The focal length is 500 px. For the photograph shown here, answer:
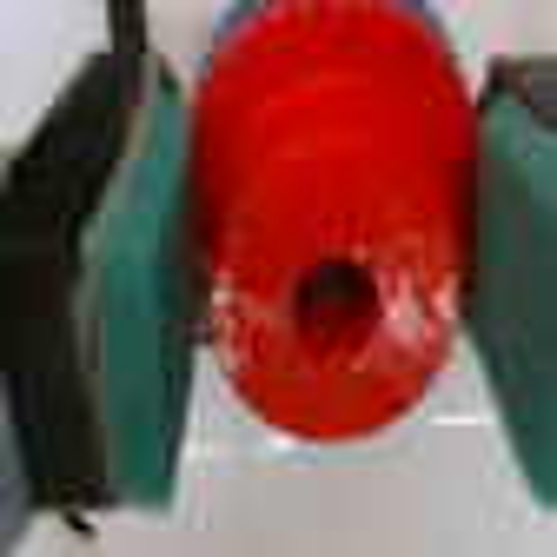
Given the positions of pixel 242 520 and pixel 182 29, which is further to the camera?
pixel 242 520

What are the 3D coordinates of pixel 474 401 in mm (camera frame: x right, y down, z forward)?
(157, 98, 379)

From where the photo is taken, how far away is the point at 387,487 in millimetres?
402

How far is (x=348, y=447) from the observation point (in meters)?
0.389

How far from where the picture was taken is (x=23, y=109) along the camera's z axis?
31.7cm

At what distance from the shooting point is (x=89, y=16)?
0.972 feet

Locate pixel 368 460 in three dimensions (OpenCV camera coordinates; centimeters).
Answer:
(7.2, 15.0, 39.5)

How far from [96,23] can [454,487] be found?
1.515ft

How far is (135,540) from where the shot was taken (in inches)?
16.24

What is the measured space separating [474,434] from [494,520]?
102mm

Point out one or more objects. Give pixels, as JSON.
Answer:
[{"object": "red gear", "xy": [328, 281]}]

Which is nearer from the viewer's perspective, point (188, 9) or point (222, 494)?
point (188, 9)

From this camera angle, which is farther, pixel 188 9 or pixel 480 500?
pixel 480 500

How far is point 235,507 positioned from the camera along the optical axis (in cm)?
40.2

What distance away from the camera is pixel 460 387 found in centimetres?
37.5

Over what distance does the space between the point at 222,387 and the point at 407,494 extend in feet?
0.625

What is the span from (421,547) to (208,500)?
0.200 m

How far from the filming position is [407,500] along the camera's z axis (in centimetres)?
40.5
